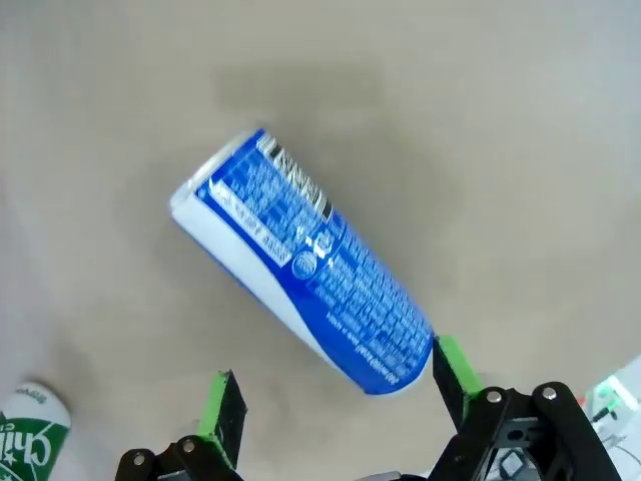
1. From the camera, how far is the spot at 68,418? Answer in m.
Roughly 0.186 m from the viewpoint.
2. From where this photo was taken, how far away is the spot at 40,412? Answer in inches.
That's 6.5 in.
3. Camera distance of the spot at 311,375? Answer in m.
Estimated at 0.205 m.
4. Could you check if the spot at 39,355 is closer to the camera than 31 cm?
Yes.
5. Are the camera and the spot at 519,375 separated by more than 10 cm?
Yes.
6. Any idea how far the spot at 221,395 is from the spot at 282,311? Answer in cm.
~4.3 cm
